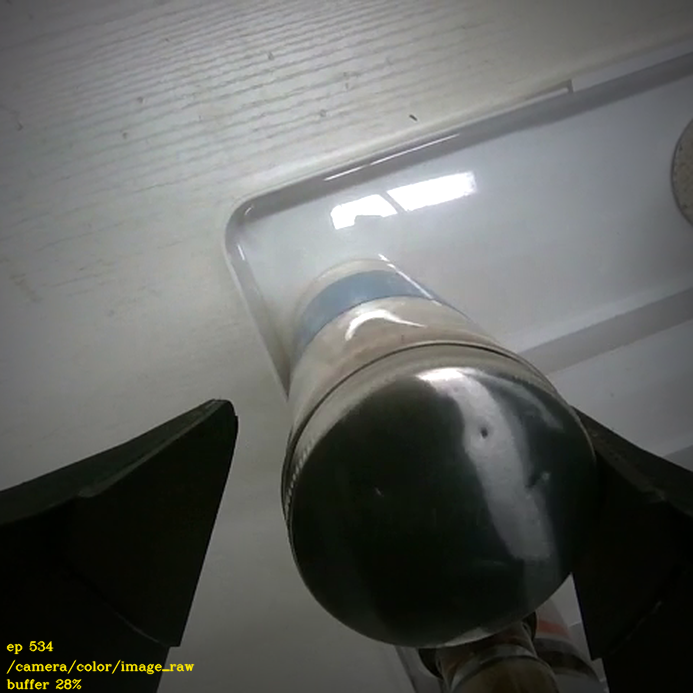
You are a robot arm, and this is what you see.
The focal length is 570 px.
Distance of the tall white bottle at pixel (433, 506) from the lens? 9.7 cm
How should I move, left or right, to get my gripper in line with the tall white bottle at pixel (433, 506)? right
